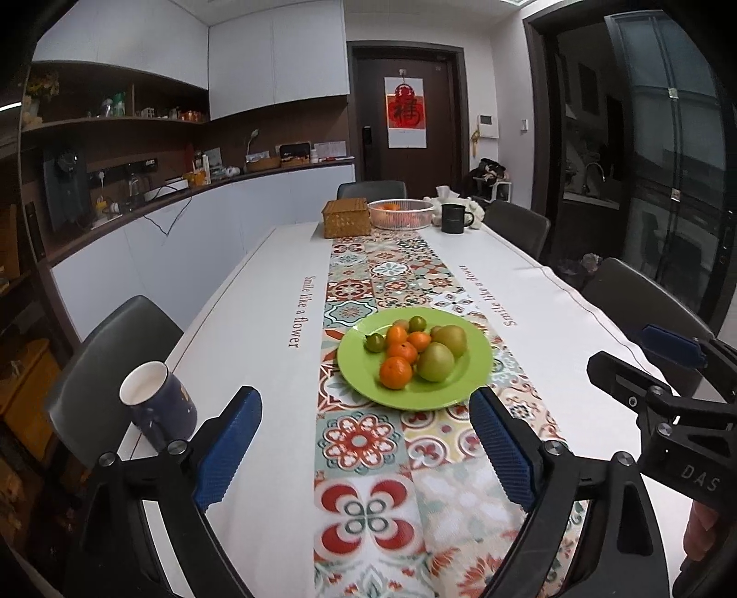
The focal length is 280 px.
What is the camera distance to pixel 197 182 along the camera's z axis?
55.70 inches

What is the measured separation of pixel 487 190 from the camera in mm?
1947

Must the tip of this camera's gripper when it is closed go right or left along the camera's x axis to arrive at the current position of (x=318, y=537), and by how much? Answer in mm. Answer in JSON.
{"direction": "left", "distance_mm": 43}

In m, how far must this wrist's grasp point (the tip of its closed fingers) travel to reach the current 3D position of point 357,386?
0.212

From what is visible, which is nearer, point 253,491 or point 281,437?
point 253,491

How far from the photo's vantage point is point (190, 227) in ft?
3.942

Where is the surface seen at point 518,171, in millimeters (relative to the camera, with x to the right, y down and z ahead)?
(1168, -1078, 1739)

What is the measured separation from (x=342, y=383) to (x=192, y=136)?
7.795ft

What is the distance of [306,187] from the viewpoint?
1.810 meters

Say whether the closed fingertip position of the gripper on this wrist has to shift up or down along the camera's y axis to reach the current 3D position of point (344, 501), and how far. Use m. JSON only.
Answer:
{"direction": "down", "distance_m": 0.146}

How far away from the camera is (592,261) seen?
1723 mm

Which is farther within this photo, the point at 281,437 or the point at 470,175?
the point at 470,175

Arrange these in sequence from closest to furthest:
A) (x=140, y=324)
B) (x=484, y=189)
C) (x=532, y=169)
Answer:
(x=140, y=324) < (x=532, y=169) < (x=484, y=189)

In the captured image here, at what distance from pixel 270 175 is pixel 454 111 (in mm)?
1633

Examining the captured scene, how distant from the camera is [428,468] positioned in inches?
10.00

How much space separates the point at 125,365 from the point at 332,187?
5.822 feet

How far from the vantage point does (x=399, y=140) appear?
206.7 cm

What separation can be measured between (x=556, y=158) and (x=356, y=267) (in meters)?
1.785

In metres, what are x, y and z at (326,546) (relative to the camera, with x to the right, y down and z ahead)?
(-0.034, 0.208, 0.187)

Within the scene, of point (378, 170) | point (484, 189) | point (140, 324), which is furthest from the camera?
point (378, 170)

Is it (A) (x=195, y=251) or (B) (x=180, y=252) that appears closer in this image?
(B) (x=180, y=252)

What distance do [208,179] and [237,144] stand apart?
0.587 metres

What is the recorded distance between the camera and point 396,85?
5.908 ft

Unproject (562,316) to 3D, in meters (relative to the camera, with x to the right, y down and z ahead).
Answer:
(0.389, 0.007, 0.463)

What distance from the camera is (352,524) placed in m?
0.206

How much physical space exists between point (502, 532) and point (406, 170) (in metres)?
2.497

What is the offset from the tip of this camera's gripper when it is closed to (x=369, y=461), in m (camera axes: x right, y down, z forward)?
(0.004, 0.120, 0.137)
